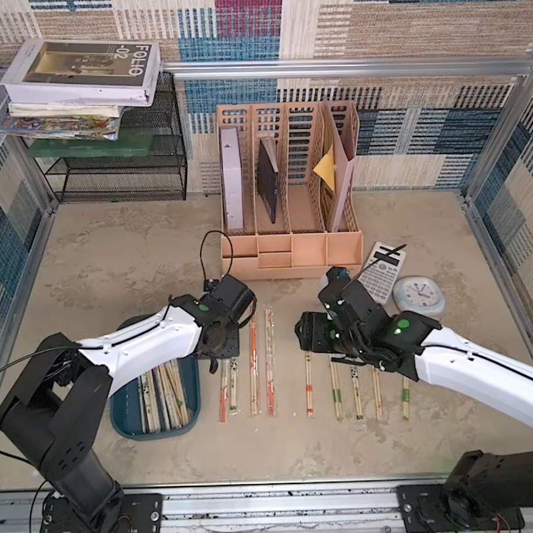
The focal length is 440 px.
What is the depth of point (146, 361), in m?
0.548
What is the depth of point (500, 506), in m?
0.613
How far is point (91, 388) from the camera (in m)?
0.454
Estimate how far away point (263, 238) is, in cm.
102.4
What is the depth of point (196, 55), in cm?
96.1
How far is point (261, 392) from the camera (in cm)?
88.6
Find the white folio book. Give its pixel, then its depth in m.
(111, 73), 0.847 m
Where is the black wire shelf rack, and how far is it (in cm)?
(162, 176), 122.2 cm
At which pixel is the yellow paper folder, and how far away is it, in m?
(324, 168), 0.919 m
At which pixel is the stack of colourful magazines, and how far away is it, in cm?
(31, 121), 84.0 cm
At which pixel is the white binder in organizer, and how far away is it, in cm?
(230, 153), 103.9 cm
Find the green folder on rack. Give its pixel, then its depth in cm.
(131, 143), 104.9 cm
